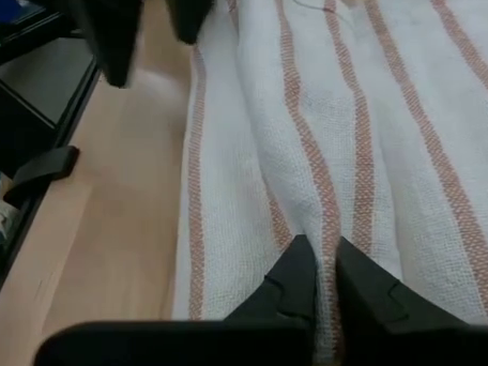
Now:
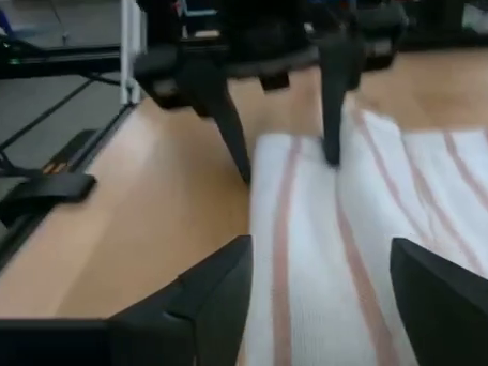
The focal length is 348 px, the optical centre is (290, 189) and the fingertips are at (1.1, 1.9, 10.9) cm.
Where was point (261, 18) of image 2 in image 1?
out of view
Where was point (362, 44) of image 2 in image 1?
out of view
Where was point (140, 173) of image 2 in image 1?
[115, 129]
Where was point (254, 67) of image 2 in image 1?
out of view
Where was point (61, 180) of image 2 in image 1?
[50, 158]
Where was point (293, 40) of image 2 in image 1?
out of view
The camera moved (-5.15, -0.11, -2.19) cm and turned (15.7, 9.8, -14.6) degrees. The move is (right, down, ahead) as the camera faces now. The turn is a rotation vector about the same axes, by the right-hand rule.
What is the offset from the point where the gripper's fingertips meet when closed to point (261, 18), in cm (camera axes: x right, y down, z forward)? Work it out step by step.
Same point in image 1: out of view, so can't triangulate
Estimated depth ≈ 23.2 cm
Right of the camera = (x - centre x) × depth / focal length = (261 - 290) × 23.2 / 348 = -1.9 cm
Down from the camera = (y - centre y) × depth / focal length = (18 - 189) × 23.2 / 348 = -11.4 cm
Offset = (right, down, depth) - fingertips = (-1.9, -11.4, 23.2) - (1.1, 1.9, 10.9) = (-3.0, -13.3, 12.3) cm
Is that point where the fingertips would close? no
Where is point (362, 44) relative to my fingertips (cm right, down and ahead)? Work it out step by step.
Same point in image 1: out of view, so can't triangulate
Estimated depth ≈ 23.2 cm
Right of the camera = (x - centre x) × depth / focal length = (362 - 290) × 23.2 / 348 = 4.8 cm
Down from the camera = (y - centre y) × depth / focal length = (44 - 189) × 23.2 / 348 = -9.7 cm
Offset = (right, down, depth) - fingertips = (4.8, -9.7, 23.2) - (1.1, 1.9, 10.9) = (3.7, -11.6, 12.3) cm
Is that point where the fingertips would close? no
